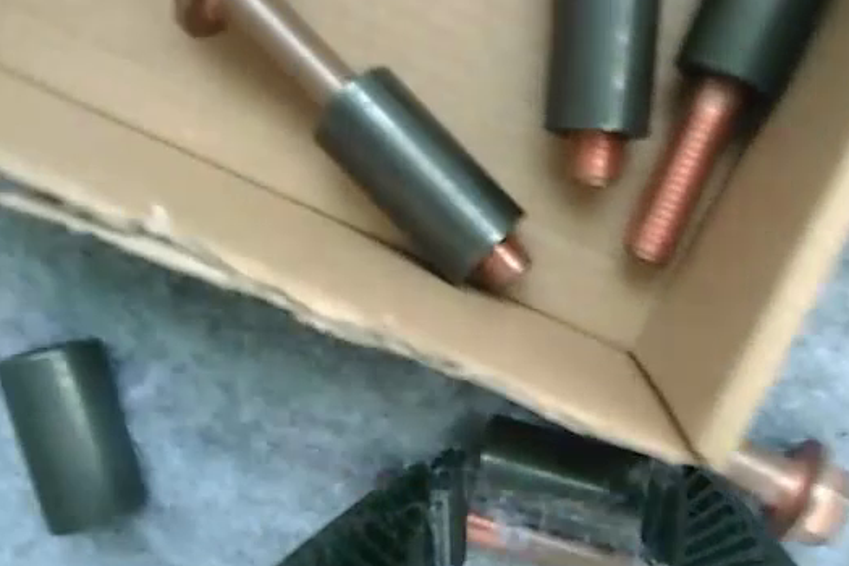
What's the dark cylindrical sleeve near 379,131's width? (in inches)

0.6 inches.

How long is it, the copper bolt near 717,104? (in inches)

1.3 inches.

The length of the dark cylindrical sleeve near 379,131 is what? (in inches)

1.3 inches.

